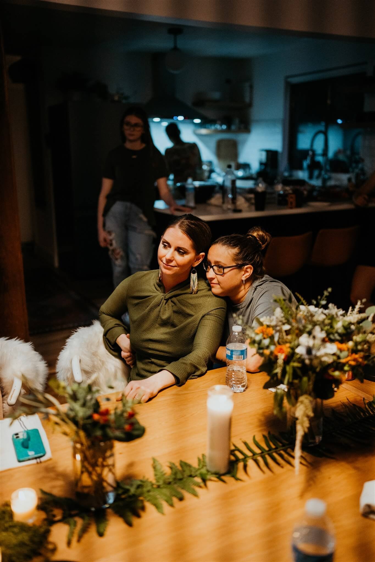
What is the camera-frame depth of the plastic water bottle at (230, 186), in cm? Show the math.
Opposite edges: (229, 164), (229, 208)
Real span across the view ≈ 37.0 cm
Span in pixels = 208 - 164 = 44 px
Focal length ≈ 510 px
Distance = focal length · real span / span in pixels = 510 · 37.0 / 44 = 428.9 cm
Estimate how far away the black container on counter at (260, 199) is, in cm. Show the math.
Opposite edges: (260, 191), (260, 210)
Real span across the view ≈ 15.6 cm
Span in pixels = 210 - 191 = 19 px
Distance = focal length · real span / span in pixels = 510 · 15.6 / 19 = 418.7 cm
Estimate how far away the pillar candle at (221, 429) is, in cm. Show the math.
Opposite edges: (220, 384), (219, 474)
Real span across the view ≈ 21.1 cm
Span in pixels = √((220 - 219)² + (474 - 384)²) = 90 px
Distance = focal length · real span / span in pixels = 510 · 21.1 / 90 = 119.6 cm
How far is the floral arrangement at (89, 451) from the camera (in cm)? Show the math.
Opposite edges: (27, 389), (114, 497)
Real span across the view ≈ 28.7 cm
Span in pixels = √((114 - 27)² + (497 - 389)²) = 139 px
Distance = focal length · real span / span in pixels = 510 · 28.7 / 139 = 105.3 cm
